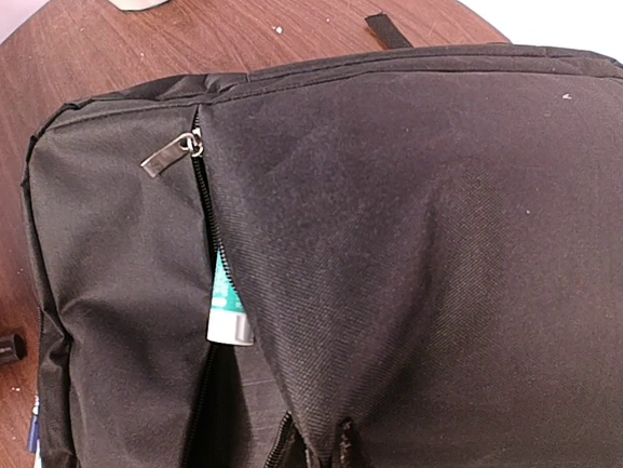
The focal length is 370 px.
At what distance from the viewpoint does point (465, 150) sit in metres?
0.19

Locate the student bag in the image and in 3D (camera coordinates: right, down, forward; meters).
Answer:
[434,249], at (0.060, 0.007, 0.171)

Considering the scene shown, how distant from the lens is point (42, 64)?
332 mm

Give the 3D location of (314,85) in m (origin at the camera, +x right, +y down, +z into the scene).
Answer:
(0.002, -0.090, 0.212)

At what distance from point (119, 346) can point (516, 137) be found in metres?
0.26

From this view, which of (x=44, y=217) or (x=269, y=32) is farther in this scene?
(x=269, y=32)

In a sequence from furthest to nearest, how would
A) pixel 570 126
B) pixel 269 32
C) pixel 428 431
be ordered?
pixel 269 32 → pixel 570 126 → pixel 428 431

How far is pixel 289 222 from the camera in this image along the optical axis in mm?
148

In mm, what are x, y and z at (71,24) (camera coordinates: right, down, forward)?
(-308, -267, 346)

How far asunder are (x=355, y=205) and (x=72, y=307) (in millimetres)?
162

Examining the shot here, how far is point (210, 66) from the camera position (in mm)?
306

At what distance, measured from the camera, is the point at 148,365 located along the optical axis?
0.16 meters

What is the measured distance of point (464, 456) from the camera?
139mm

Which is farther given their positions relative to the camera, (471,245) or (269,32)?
(269,32)

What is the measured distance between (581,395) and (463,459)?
7.6 cm

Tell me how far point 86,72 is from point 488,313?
422mm

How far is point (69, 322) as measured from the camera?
7.04 inches

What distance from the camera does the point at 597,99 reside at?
21.4 cm
